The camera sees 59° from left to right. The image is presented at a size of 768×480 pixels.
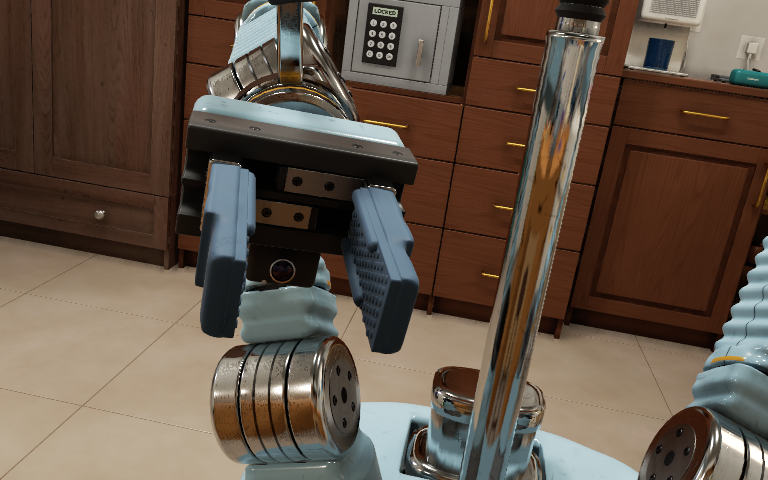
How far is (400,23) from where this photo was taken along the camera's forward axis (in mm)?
2170

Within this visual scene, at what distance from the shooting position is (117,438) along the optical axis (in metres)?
1.53

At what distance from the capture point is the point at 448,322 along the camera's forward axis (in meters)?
2.39

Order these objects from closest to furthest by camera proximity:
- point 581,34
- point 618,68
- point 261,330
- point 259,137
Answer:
point 259,137 → point 581,34 → point 261,330 → point 618,68

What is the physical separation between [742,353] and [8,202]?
254.6 cm

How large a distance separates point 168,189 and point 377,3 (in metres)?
0.95

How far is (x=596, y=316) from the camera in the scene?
2.51m

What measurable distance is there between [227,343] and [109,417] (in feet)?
1.55

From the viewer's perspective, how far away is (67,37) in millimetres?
2297

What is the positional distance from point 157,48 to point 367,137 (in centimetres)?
216.2

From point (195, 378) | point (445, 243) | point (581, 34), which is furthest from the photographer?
point (445, 243)

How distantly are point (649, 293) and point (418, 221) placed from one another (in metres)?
0.86

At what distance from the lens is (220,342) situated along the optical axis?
2027mm

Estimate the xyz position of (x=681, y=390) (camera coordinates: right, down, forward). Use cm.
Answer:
(92.7, 46.9, 213.6)

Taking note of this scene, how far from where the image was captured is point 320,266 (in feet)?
2.17

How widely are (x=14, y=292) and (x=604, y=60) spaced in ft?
6.46

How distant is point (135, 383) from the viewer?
1756 mm

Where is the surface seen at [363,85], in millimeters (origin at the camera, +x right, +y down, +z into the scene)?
(-67, -506, 2242)

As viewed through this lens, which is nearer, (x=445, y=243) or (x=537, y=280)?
(x=537, y=280)

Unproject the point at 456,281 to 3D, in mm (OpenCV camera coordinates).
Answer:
(250, 143, 2360)

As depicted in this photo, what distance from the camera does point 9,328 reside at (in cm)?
193.6

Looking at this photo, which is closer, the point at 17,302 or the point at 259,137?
the point at 259,137

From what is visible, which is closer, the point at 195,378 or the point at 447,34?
the point at 195,378
